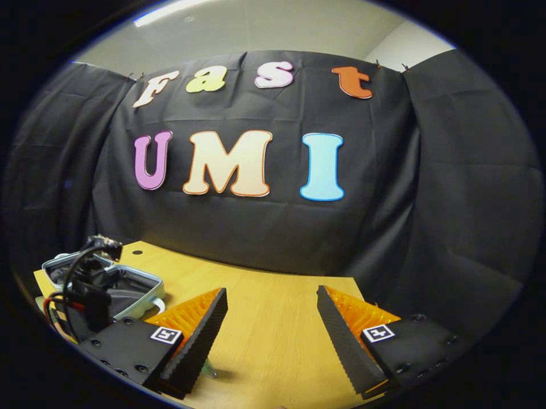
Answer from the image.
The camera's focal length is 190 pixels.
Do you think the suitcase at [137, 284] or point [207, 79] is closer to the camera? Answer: The suitcase at [137, 284] is the nearer one.
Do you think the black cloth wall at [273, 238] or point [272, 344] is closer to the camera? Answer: Point [272, 344] is the nearer one.
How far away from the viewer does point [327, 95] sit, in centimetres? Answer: Somewhere near 70.2 centimetres.
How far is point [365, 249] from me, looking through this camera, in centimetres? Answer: Depth: 73.8 centimetres.
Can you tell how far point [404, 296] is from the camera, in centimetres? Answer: Point [404, 296] sits about 61.8 centimetres away.
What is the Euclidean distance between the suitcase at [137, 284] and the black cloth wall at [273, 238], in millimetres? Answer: They're about 566 millimetres apart.
